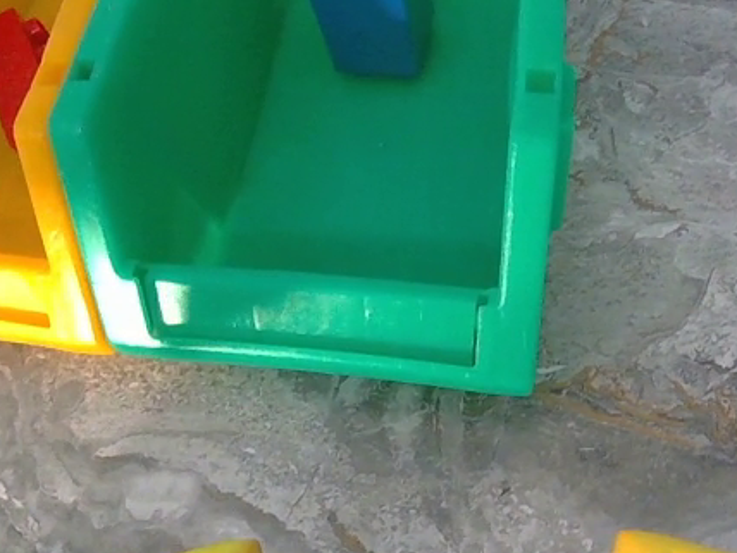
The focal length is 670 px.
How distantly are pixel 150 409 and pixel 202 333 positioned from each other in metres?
0.052

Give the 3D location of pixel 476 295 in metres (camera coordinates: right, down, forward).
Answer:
(0.027, 0.005, 0.164)

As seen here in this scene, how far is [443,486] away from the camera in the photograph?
0.191 m

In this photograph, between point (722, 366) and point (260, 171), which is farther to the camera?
point (260, 171)

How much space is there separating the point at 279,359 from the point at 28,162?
0.260ft

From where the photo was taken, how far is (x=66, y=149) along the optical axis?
171 mm

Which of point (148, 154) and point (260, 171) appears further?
point (260, 171)

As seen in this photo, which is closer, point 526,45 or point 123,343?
point 526,45

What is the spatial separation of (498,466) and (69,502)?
0.135 meters

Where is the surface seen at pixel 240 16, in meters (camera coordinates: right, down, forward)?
(-0.043, -0.089, 0.240)

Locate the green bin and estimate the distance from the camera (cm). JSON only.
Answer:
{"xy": [524, 159], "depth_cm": 14.2}

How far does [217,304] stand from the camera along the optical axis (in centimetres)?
18.3

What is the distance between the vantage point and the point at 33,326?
7.98 inches

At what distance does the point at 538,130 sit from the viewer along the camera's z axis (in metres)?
0.142

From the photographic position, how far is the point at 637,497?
17.7 centimetres

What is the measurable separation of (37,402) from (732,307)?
22.7cm

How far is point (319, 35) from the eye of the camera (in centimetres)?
27.0

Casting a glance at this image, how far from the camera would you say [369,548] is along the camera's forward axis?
18.9 centimetres
